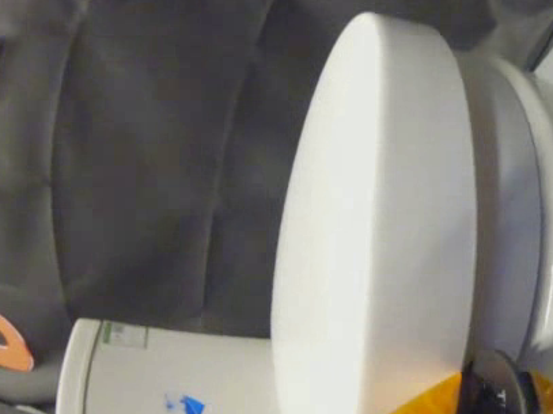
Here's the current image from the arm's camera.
Input: Out of pixel (155, 111) and pixel (175, 274), which one is the farther away?
(A) pixel (155, 111) (B) pixel (175, 274)
Output: B
Input: What depth would a depth sensor at the camera report for pixel (196, 82)?
(A) 179.2 centimeters (B) 45.8 centimeters (C) 90.5 centimeters
Output: C
Input: how far the black cloth wall at pixel (185, 116) from pixel (220, 368)
(A) 91.3 centimeters (B) 60.3 centimeters
Output: B
Input: Work out whether pixel (127, 139) or pixel (220, 368) is the more distant one.
(A) pixel (220, 368) (B) pixel (127, 139)
Output: B
Input: Now determine: pixel (272, 19) or pixel (201, 208), which is farther from the camera?
(A) pixel (272, 19) (B) pixel (201, 208)
Output: B
Input: What's the distance from my viewpoint to the black cloth wall at pixel (185, 116)?
(A) 141.6 centimeters (B) 93.8 centimeters (C) 62.1 centimeters (D) 213.8 centimeters
Output: B
Input: Distance of pixel (127, 139) relative to pixel (155, 111)?
(A) 20.6 centimeters (B) 44.2 centimeters (C) 95.0 centimeters (D) 9.6 centimeters
Output: D
Input: distance from pixel (196, 82) to pixel (175, 274)?
(A) 195.5 centimeters (B) 102.5 centimeters (C) 53.7 centimeters
Output: C
